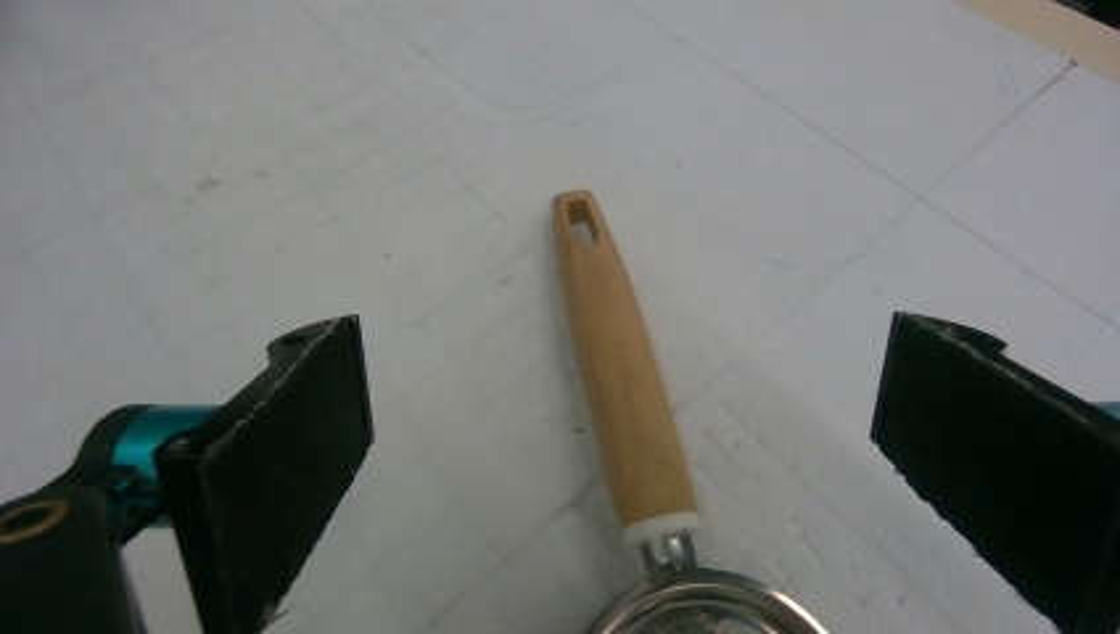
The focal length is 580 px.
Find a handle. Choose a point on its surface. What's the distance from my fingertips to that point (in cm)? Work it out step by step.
Where the fingertips would meet: pixel (604, 349), depth ≈ 11.2 cm
Handle: pixel (635, 429), depth ≈ 15.2 cm
Forward = object depth - fingertip depth = 15.2 - 11.2 = 4.0 cm
Right of the fingertips ≈ 1.1 cm
Down from the fingertips ≈ 2.3 cm
Straight-line distance = √(forward² + right² + down²) = √(4.0² + 1.1² + 2.3²) = 4.7 cm
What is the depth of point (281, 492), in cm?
7.0
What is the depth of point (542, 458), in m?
0.162
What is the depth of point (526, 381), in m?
0.175
